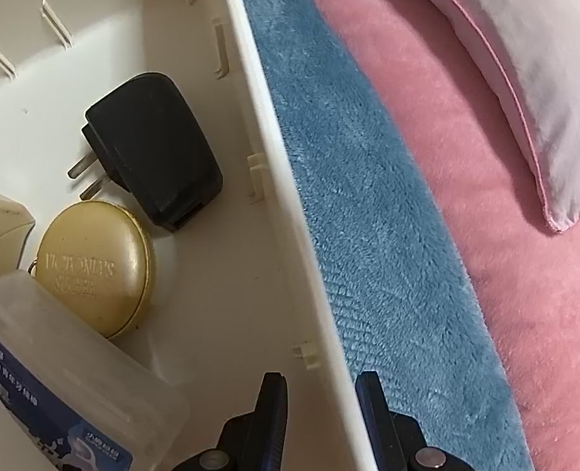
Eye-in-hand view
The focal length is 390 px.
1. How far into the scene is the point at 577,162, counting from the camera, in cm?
~25.0 centimeters
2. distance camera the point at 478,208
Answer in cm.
~29.5 centimeters
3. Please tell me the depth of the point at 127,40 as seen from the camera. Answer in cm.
~16.2 centimeters
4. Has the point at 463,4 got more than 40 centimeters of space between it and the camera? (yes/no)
no
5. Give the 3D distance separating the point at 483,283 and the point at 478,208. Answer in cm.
~6.3 centimeters
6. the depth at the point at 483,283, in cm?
~29.0 centimeters
